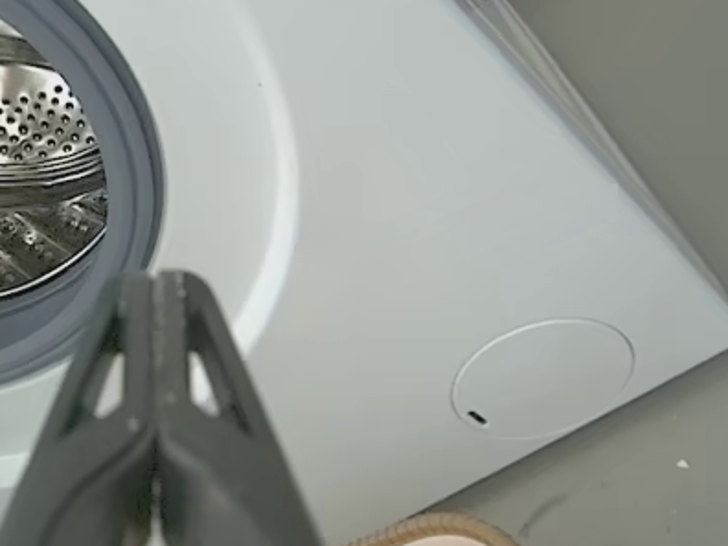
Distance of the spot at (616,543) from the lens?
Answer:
646 millimeters
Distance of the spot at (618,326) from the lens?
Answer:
604 millimeters
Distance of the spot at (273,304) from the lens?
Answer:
546 millimeters
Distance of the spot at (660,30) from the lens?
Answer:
883 millimeters
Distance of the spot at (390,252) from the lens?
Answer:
533 millimeters
